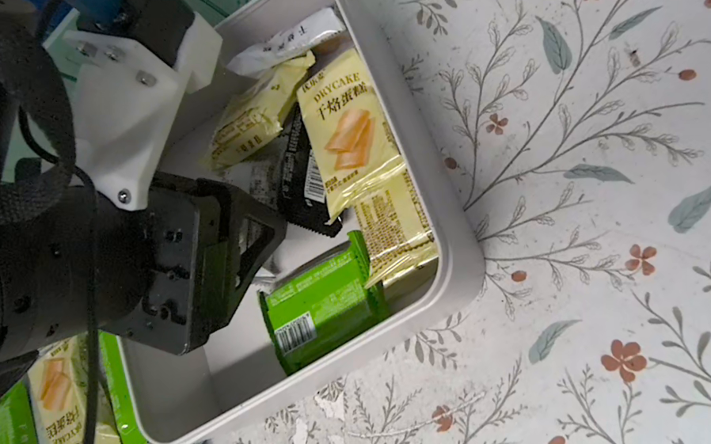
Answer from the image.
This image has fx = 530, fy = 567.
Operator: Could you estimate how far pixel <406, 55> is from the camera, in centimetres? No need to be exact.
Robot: 33 centimetres, roughly.
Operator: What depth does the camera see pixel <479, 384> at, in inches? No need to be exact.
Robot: I'd estimate 11 inches.
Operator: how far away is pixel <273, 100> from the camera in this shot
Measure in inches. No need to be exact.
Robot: The depth is 13 inches.
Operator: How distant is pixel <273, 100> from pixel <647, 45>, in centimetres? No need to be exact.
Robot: Best guess: 21 centimetres.
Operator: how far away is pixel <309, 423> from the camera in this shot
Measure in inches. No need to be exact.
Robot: Maybe 13 inches.
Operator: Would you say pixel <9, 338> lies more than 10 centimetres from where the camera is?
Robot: yes
